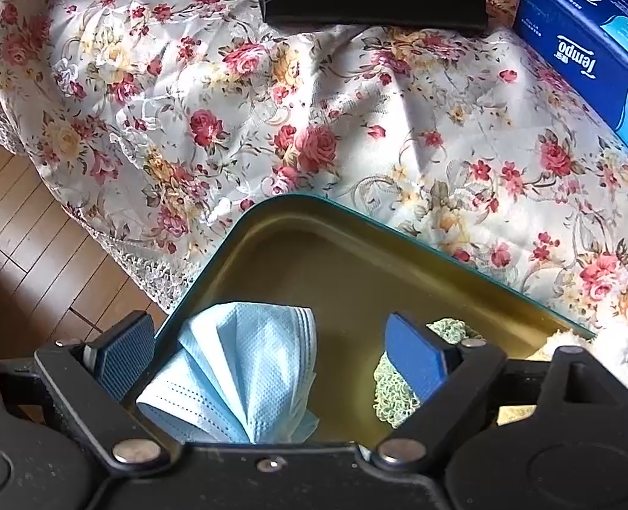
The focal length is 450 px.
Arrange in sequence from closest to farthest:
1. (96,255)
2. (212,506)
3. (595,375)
(212,506) < (595,375) < (96,255)

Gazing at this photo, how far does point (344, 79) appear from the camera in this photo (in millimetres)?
244

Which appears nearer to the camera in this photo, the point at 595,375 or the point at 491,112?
the point at 595,375

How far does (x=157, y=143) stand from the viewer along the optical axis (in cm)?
28.6

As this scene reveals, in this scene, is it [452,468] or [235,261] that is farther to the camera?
[235,261]

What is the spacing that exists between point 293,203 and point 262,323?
0.071m

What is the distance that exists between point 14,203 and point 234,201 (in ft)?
1.700

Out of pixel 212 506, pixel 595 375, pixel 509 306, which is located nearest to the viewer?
pixel 212 506

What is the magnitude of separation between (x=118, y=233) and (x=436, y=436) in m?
0.300

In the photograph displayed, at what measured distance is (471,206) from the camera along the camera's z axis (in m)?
0.235

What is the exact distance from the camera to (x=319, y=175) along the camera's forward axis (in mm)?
251

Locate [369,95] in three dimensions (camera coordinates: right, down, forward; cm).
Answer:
(3.2, -8.7, 23.7)

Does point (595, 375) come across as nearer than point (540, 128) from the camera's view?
Yes

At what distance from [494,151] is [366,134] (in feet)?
0.242

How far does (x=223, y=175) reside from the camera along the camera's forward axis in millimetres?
281

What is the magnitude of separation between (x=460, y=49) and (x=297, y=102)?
12.1cm

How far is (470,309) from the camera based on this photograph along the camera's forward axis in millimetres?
252

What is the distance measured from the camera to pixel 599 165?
0.230 metres

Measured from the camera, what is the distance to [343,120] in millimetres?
238

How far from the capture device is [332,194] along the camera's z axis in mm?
256

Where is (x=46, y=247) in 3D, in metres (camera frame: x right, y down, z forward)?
(-0.385, -0.004, 0.570)

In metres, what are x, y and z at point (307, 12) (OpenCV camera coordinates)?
(-0.002, -0.150, 0.251)

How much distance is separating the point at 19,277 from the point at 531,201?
633 mm
